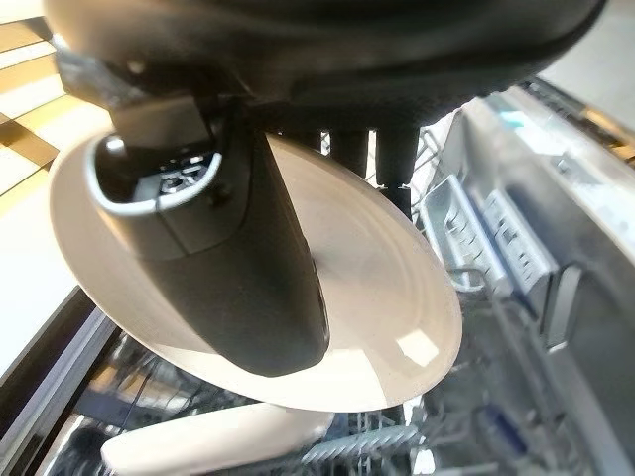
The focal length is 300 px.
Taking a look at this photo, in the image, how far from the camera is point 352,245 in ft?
0.377

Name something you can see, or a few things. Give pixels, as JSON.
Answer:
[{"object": "plate", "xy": [218, 442]}]

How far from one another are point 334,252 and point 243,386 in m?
0.123

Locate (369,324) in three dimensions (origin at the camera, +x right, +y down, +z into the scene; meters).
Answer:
(0.027, 0.038, 0.150)

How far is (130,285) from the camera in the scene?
0.159m

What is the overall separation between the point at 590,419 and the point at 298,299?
256 mm

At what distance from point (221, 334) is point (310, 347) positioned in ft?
0.081

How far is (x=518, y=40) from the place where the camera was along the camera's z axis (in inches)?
1.80

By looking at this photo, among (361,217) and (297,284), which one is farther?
(361,217)

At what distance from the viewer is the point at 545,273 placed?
25.8 centimetres

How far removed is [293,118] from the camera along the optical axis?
62 mm

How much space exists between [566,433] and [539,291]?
10.6 centimetres

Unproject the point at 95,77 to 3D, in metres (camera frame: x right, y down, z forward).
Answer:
(-0.035, -0.027, 0.048)

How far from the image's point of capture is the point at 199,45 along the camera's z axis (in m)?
0.043

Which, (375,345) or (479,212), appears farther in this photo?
(479,212)

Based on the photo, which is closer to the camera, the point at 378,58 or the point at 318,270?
the point at 378,58

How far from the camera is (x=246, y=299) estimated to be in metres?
0.064

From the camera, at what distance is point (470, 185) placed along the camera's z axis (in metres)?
0.391
